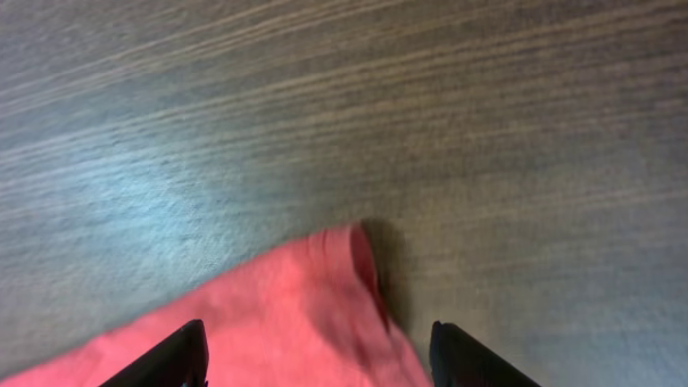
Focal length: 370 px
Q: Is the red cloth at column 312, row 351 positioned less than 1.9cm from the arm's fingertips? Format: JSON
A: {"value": false}
